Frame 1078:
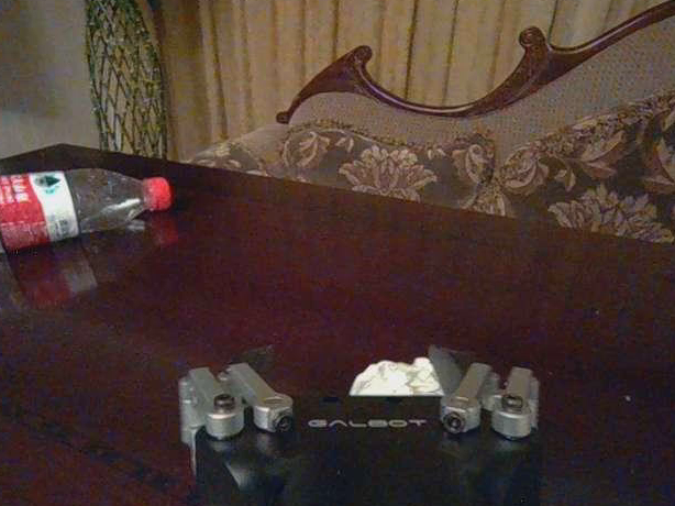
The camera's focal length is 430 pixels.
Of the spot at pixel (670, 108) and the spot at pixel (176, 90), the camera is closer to the spot at pixel (670, 108).
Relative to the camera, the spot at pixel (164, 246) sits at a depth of 37.7 cm.
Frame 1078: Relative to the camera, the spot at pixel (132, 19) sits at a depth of 173.2 cm.
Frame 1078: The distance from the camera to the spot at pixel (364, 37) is 203.7 cm.
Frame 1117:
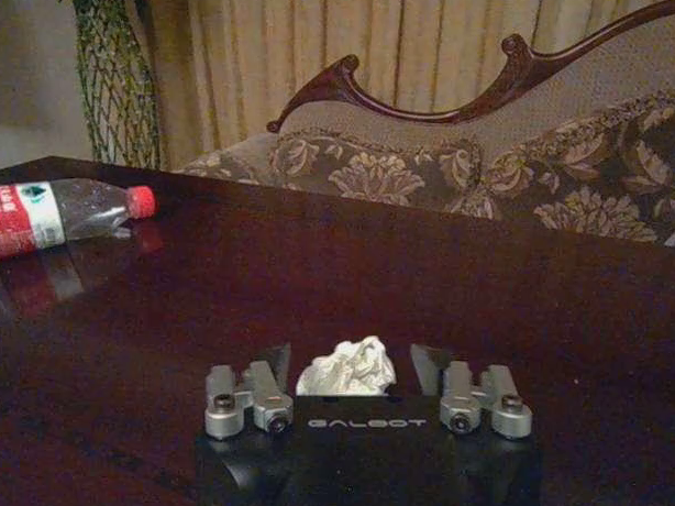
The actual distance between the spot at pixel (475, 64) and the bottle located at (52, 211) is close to 196.2 cm.
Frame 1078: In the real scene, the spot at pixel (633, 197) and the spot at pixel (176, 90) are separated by 235.0 cm, point to point.
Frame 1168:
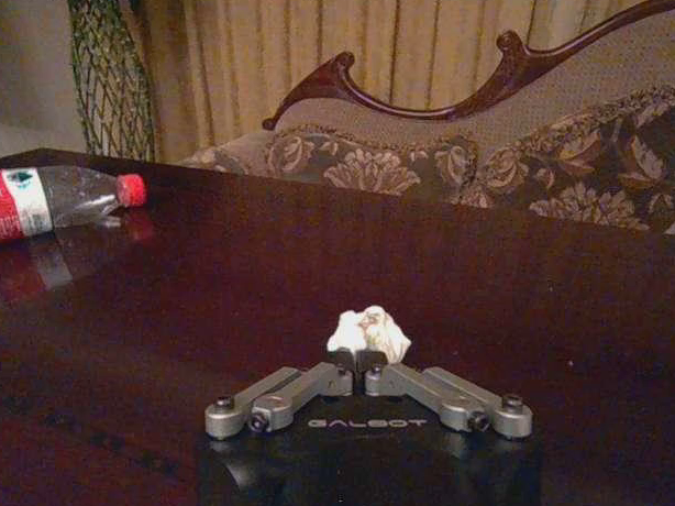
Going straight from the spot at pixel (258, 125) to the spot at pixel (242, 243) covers 217.4 cm.
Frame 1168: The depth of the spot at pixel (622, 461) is 19.7 cm.
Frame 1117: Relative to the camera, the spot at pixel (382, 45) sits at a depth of 202.0 cm.
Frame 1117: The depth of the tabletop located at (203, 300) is 32.6 cm.
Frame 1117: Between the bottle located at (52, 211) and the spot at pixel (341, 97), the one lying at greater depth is the spot at pixel (341, 97).
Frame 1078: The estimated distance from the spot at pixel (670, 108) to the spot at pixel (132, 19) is 188.4 cm.
